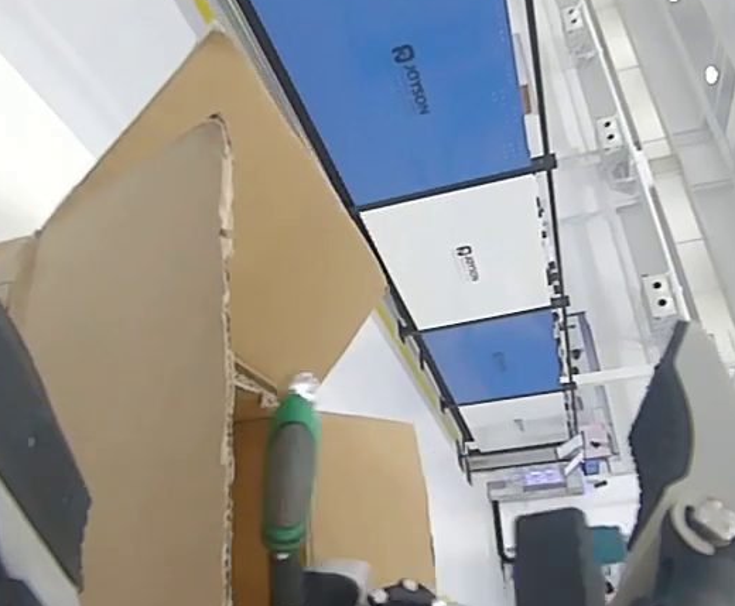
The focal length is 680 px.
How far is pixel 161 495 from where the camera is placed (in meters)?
0.18

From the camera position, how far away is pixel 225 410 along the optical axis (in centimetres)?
18.0

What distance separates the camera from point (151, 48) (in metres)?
1.97

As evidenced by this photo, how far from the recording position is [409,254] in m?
3.66

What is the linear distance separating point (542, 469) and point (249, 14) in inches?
187.77

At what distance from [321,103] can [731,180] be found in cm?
561.2

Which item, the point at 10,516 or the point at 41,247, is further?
the point at 41,247

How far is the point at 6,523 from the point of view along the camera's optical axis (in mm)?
79

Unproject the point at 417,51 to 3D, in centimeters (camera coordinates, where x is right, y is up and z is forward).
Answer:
(19.7, 98.2, 262.8)

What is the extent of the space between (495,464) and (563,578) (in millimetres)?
5864

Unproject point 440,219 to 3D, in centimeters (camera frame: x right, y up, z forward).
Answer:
(37.1, 42.4, 344.2)

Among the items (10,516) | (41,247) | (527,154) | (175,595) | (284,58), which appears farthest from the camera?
(527,154)

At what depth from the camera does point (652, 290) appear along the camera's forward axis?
21.949 feet

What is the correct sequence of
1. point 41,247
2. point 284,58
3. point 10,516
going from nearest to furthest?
point 10,516 < point 41,247 < point 284,58

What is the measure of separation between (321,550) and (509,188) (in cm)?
294.3

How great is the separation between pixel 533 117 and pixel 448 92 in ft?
1.32

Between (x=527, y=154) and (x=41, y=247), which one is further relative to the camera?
(x=527, y=154)

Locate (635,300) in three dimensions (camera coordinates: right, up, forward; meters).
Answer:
(2.604, 0.030, 6.679)

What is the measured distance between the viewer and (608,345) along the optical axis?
6609 millimetres

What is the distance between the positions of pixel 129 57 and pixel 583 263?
18.522 ft

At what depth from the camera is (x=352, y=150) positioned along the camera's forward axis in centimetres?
305.3

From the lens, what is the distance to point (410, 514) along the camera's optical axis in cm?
57.1

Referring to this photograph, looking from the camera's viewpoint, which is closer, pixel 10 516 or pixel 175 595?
pixel 10 516
